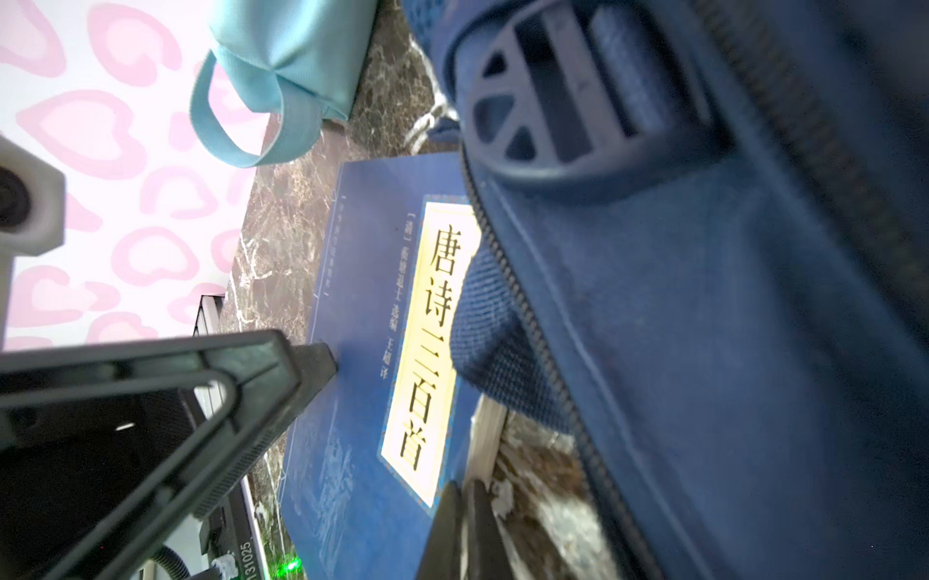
<question>Tell me the x, y, z offset in cm from the gripper's fingertips to the blue book, along camera axes x right, y up, z backward.</question>
<answer>(-3.1, -0.7, -2.7)</answer>
<question>Identify the yellow label and give its position relative to the camera as x, y, z in cm, using the axes x right, y up, z backward.</question>
<answer>(-0.4, 1.5, -10.2)</answer>
